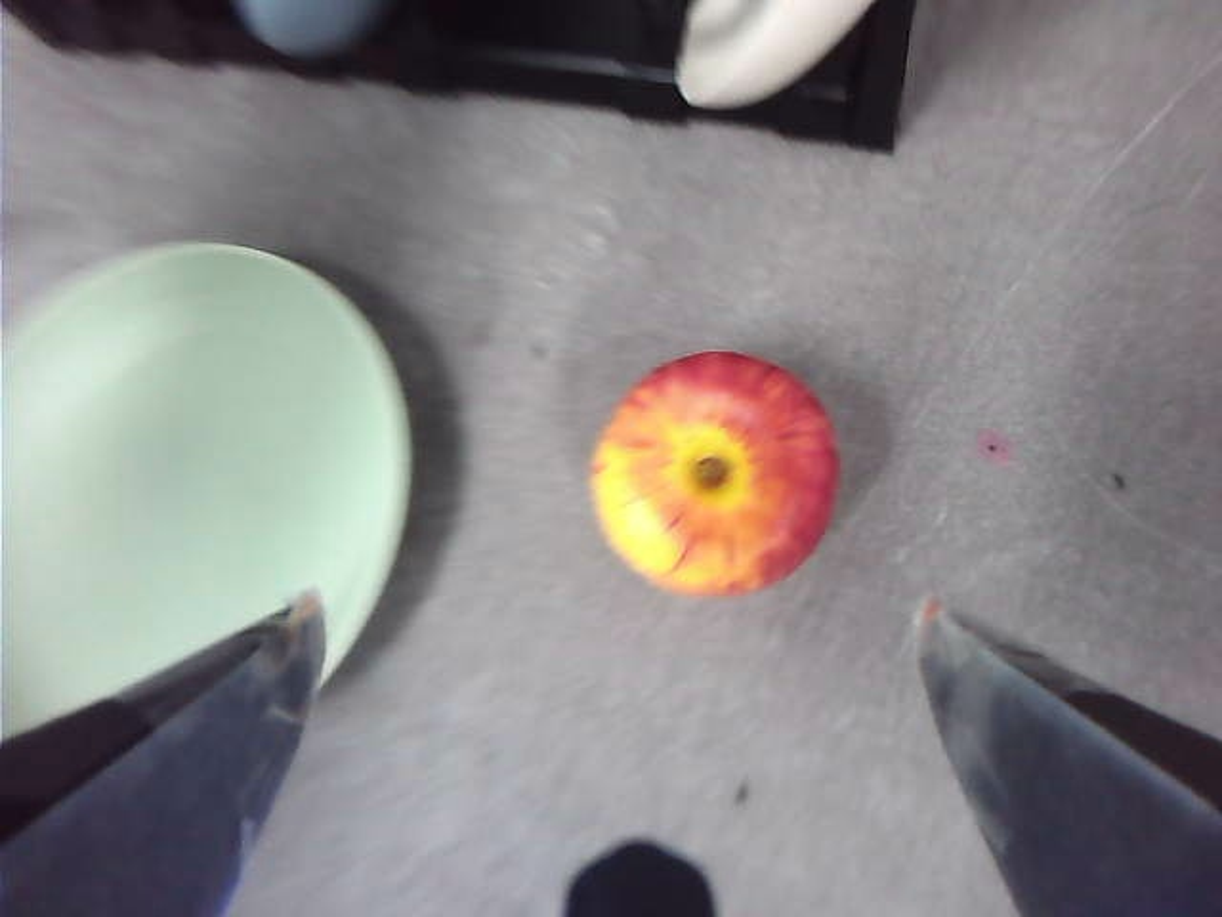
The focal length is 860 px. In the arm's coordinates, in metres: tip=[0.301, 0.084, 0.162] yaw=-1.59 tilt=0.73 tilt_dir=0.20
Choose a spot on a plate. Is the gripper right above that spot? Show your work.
Plate: at (182, 469)
Where the gripper would land: (708, 691)
Offset right in the picture ≈ -0.202 m
Offset up in the picture ≈ 0.083 m
Picture right, in the arm's axes = (cos(yaw), sin(yaw)) = (cos(-1.59), sin(-1.59)) = (-0.019, -1.000)
Picture up, in the arm's axes = (-sin(yaw), cos(yaw)) = (1.000, -0.019)
Move = offset right · picture right + offset up · picture up = -0.202 · (-0.019, -1.000) + 0.083 · (1.000, -0.019) = (0.087, 0.200) m
New position = tip + move = (0.301, 0.084) + (0.087, 0.200) = (0.388, 0.284) m
Length of the move = √(0.087² + 0.200²) = 0.218 m
Lined up (within 0.02 m)? 0.218 ≥ 0.02, so no
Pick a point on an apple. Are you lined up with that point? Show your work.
Apple: at (716, 472)
Where the gripper would land: (708, 691)
Offset right in the picture ≈ 0.008 m
Offset up in the picture ≈ 0.052 m
Picture right, in the arm's axes = (cos(yaw), sin(yaw)) = (cos(-1.59), sin(-1.59)) = (-0.019, -1.000)
Picture up, in the arm's axes = (-sin(yaw), cos(yaw)) = (1.000, -0.019)
Move = offset right · picture right + offset up · picture up = 0.008 · (-0.019, -1.000) + 0.052 · (1.000, -0.019) = (0.052, -0.009) m
New position = tip + move = (0.301, 0.084) + (0.052, -0.009) = (0.353, 0.075) m
Length of the move = √(0.052² + (-0.009)²) = 0.053 m
Lined up (within 0.02 m)? 0.053 ≥ 0.02, so no
